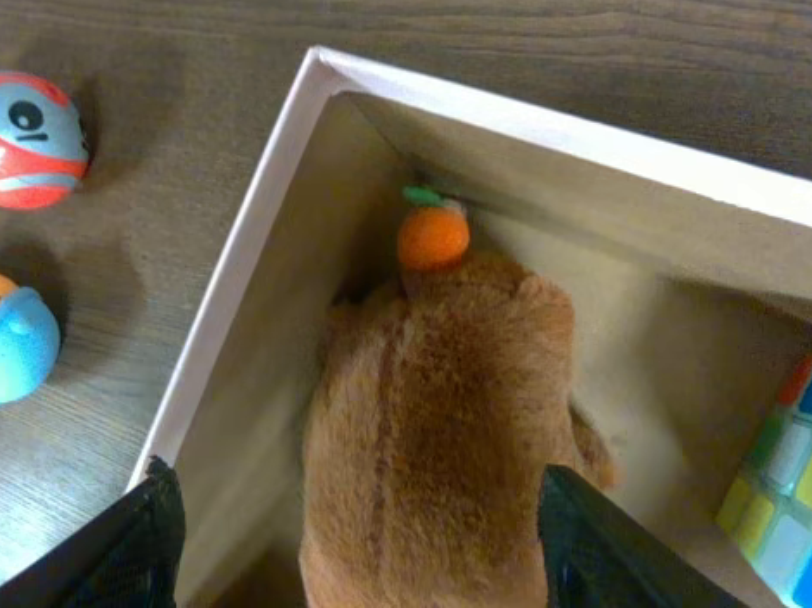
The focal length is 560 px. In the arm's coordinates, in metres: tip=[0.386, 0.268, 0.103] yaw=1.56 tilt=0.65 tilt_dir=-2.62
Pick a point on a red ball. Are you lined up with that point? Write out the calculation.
Red ball: pixel (11, 135)
Where the gripper would land if lowered straight down: (386, 475)
Gap right in the image ~ -0.174 m
Gap up in the image ~ 0.115 m
Image right, in the arm's axes = (cos(yaw), sin(yaw)) = (cos(1.56), sin(1.56)) = (0.011, 1.000)
Image up, in the arm's axes = (-sin(yaw), cos(yaw)) = (-1.000, 0.011)
Move = gap right * image right + gap up * image up = -0.174 * (0.011, 1.000) + 0.115 * (-1.000, 0.011) = (-0.117, -0.173) m
Goal = tip + move = (0.386, 0.268) + (-0.117, -0.173) = (0.269, 0.095) m
Length of the move = sqrt((-0.117)**2 + (-0.173)**2) = 0.209 m
Lined up (within 0.02 m)? 0.209 >= 0.02, so no
